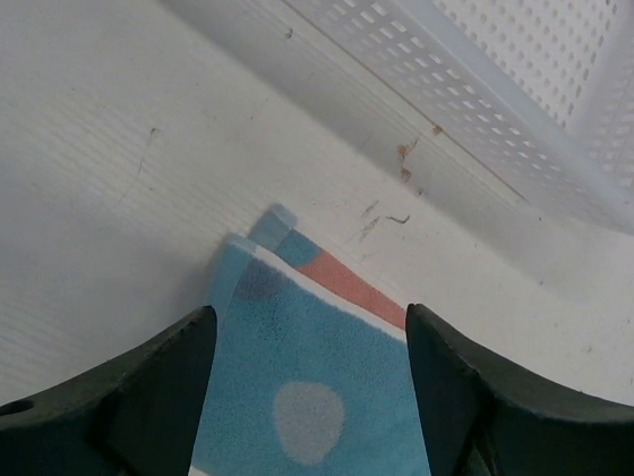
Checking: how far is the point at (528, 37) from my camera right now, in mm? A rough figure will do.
297
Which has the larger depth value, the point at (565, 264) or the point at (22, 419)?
point at (565, 264)
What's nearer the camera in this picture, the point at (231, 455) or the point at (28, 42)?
point at (28, 42)
